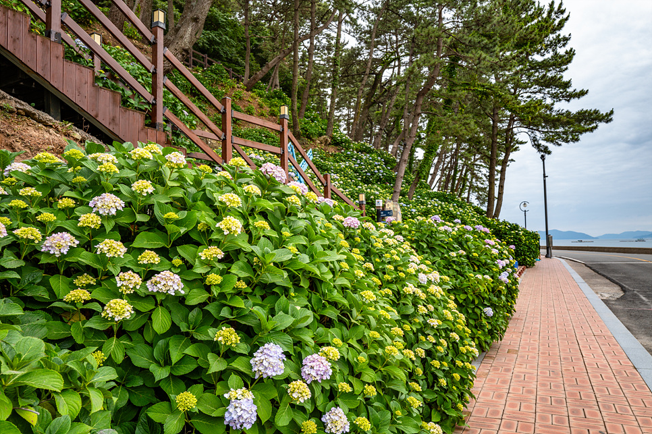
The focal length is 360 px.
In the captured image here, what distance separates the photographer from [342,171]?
16.6 m

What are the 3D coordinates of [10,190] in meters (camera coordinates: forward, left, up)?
(1.88, 1.64, 0.14)

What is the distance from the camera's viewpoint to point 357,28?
23.1 meters

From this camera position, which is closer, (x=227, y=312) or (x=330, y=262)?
(x=227, y=312)

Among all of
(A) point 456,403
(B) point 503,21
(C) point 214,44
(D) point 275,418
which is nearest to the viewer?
(D) point 275,418

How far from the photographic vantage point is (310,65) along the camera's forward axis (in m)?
17.8

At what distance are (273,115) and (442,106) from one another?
882 centimetres

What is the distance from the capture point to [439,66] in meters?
12.6

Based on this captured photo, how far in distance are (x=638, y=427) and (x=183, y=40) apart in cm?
1209

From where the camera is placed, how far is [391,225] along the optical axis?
5.31m

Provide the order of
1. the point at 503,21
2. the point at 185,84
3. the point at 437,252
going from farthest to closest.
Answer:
the point at 185,84 → the point at 503,21 → the point at 437,252

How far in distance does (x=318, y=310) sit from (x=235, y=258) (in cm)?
53

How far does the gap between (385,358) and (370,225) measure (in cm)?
153

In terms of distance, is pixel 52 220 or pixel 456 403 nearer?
pixel 52 220

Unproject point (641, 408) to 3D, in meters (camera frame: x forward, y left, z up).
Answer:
(3.38, -2.95, -1.79)

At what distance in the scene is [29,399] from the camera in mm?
1048

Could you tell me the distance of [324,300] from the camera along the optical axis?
2033 millimetres

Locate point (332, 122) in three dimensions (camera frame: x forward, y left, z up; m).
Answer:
(20.30, -0.36, 5.31)

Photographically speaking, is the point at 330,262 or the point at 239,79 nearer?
the point at 330,262

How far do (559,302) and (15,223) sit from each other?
9417mm

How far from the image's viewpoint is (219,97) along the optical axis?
18141mm

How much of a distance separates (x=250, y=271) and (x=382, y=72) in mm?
25146

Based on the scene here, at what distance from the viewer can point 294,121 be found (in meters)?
17.9
